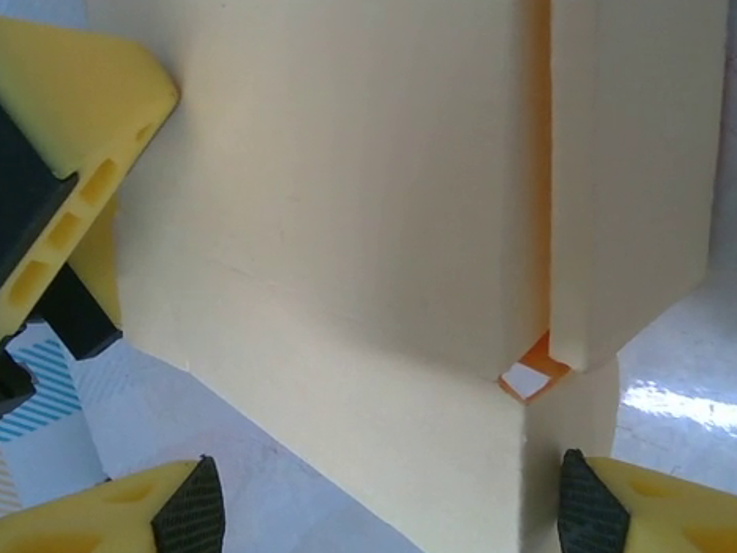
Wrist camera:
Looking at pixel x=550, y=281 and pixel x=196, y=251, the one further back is pixel x=196, y=251.
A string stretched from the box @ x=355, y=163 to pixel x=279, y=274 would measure 3.4 centimetres.
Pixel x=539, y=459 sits 9.0 centimetres from the camera.
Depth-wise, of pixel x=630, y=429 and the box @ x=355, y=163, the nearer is the box @ x=355, y=163.
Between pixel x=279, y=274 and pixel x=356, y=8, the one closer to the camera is pixel x=356, y=8.
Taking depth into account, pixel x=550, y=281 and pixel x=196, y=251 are 9.2 centimetres apart.
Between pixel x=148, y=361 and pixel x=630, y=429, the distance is 33.0 centimetres.
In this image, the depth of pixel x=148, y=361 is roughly 39.6 centimetres.
